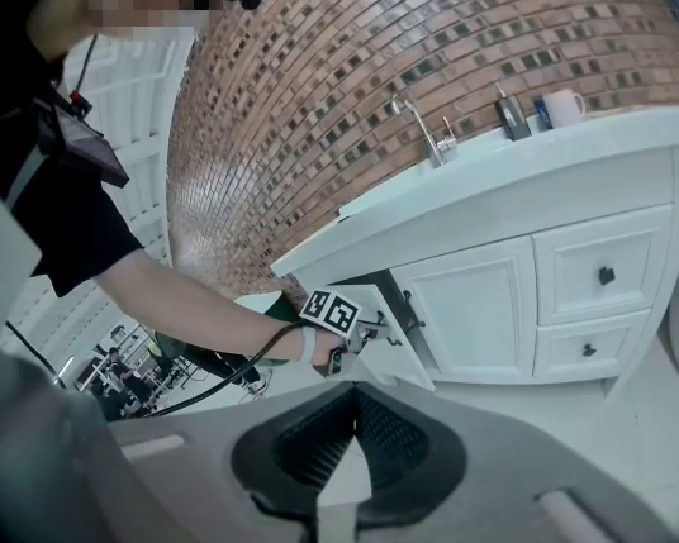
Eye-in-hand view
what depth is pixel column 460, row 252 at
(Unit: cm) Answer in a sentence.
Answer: Pixel column 460, row 252 appears at a camera distance of 31.6 cm.
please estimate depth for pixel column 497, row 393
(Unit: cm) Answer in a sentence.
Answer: Pixel column 497, row 393 appears at a camera distance of 50.5 cm.
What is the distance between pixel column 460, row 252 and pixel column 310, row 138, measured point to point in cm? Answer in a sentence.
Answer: The distance of pixel column 460, row 252 from pixel column 310, row 138 is about 85.3 cm.
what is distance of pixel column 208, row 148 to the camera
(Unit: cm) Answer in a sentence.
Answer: From the lens, pixel column 208, row 148 is about 121.0 cm away.
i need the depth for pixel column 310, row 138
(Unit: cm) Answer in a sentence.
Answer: From where the picture was taken, pixel column 310, row 138 is about 81.7 cm away.
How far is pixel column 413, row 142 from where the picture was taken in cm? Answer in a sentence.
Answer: The distance between the camera and pixel column 413, row 142 comes out to 62.2 cm.
